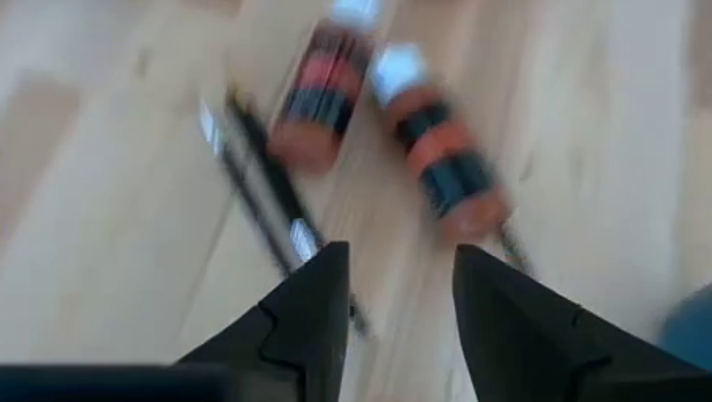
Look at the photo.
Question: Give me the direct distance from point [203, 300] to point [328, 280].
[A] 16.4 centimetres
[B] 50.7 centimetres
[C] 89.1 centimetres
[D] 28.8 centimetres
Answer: A

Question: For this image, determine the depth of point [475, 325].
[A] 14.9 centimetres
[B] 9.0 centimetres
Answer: B

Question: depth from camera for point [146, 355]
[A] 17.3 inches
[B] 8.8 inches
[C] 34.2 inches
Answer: B

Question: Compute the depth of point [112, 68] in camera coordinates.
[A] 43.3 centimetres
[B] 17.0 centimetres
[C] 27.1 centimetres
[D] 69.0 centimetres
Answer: C

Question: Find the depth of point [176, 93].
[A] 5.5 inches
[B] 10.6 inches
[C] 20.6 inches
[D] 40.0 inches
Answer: B

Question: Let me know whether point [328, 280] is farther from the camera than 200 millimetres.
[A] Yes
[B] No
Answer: B

